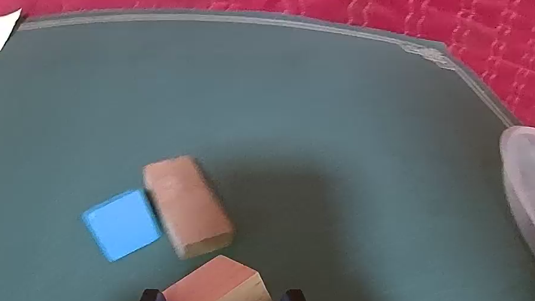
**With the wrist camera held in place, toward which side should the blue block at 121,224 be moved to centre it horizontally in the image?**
Right.

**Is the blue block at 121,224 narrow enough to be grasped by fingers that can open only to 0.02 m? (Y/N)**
N.

